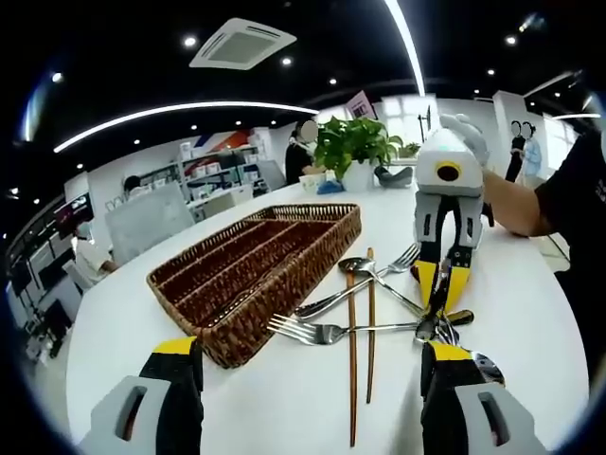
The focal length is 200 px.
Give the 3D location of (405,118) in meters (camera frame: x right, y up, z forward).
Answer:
(2.152, 3.023, 3.660)

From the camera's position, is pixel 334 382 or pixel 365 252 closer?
pixel 334 382

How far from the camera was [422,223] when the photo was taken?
196 mm

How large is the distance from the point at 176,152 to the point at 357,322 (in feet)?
17.098

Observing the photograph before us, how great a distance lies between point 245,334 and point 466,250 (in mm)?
224

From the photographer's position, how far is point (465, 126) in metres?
0.126

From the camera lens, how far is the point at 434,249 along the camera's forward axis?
18.1cm

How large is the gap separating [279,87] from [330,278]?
4314 millimetres

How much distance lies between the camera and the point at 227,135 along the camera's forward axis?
14.261 ft

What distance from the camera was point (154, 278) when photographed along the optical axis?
262 millimetres

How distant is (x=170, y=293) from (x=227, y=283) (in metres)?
0.101

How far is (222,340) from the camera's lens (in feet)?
0.450

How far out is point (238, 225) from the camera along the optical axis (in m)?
0.427

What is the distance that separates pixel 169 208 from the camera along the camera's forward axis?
780 mm

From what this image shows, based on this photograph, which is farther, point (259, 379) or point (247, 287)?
point (247, 287)

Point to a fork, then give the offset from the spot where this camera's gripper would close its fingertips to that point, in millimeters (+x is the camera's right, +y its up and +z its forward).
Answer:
(305,329), offset (-6, -28, 54)

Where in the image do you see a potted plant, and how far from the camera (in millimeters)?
(355,142), 636 millimeters

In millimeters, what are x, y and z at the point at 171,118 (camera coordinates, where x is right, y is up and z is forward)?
(-2882, 2566, 2642)

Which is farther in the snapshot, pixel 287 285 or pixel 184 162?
pixel 184 162

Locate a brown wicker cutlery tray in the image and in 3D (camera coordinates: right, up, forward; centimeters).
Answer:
(248,267), at (-9.0, -2.9, 26.2)

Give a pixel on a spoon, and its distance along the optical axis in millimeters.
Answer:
(355,265), 262 millimeters
